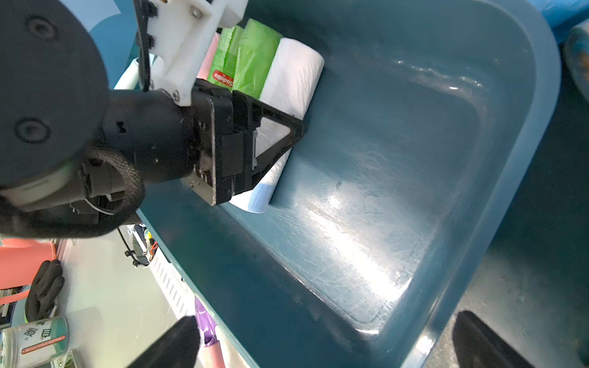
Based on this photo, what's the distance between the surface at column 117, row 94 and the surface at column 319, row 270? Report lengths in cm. 19.0 centimetres
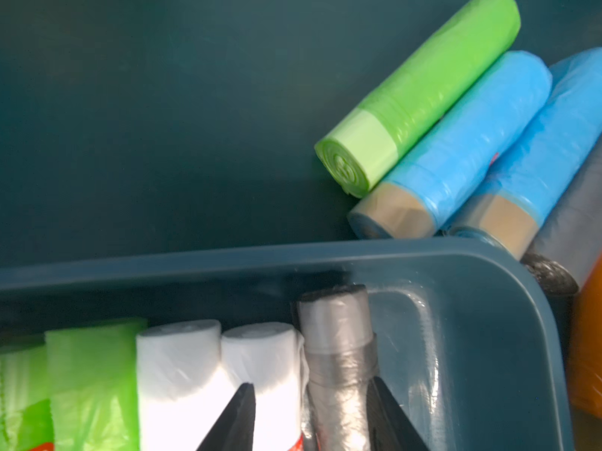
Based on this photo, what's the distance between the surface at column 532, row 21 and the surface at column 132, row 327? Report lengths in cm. 36.6 centimetres
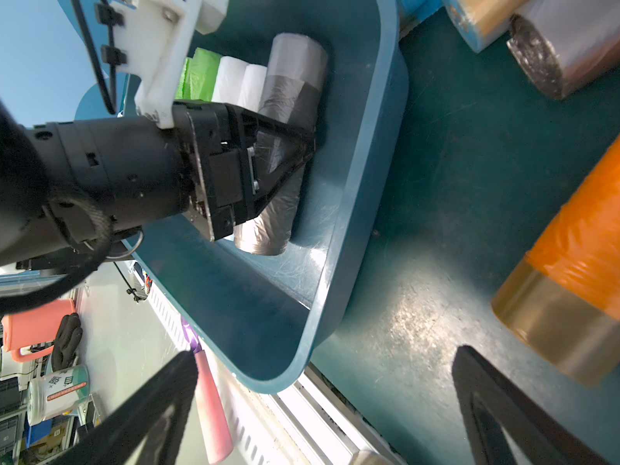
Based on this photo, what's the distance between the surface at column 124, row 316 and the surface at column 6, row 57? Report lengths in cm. 47.0 centimetres
